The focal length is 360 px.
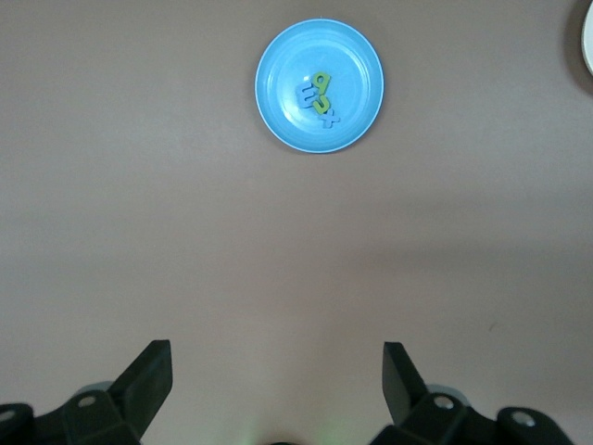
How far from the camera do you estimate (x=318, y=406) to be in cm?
68.1

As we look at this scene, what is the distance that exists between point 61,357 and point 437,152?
0.79 m

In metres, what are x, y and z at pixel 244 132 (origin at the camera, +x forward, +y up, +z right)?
(0.597, 0.157, -0.092)

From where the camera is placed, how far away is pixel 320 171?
602mm

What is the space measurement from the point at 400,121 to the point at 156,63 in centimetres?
41.0

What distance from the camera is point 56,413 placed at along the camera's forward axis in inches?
4.19

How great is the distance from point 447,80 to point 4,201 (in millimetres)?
789

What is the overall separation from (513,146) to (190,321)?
63.5cm

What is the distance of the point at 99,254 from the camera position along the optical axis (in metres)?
0.65

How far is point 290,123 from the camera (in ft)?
1.92

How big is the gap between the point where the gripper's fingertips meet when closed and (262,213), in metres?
0.47

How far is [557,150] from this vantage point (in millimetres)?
578

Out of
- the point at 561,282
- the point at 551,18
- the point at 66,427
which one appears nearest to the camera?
the point at 66,427

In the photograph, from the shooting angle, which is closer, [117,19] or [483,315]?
[117,19]

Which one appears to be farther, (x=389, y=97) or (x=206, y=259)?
(x=206, y=259)

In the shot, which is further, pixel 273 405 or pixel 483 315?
pixel 273 405

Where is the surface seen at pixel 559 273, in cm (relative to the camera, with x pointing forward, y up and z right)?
(61.4, -8.2, 44.8)

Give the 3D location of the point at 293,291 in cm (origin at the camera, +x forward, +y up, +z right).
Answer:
(64.2, -11.6, -1.1)

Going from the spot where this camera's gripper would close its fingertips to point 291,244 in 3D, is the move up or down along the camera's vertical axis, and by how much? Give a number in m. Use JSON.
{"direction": "up", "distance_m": 0.031}

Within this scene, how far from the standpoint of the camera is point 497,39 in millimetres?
553

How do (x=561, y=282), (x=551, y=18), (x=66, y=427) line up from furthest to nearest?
1. (x=561, y=282)
2. (x=551, y=18)
3. (x=66, y=427)

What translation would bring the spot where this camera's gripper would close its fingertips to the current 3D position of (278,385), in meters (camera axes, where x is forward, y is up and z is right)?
(0.513, -0.238, -0.030)

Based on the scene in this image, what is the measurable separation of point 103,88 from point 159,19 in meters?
0.15

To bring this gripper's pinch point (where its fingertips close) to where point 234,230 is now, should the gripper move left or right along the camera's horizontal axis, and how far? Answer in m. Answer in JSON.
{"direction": "left", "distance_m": 0.102}

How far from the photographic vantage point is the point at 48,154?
618mm

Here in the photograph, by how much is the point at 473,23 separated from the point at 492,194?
0.883 feet

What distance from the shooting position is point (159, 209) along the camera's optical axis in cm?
62.7
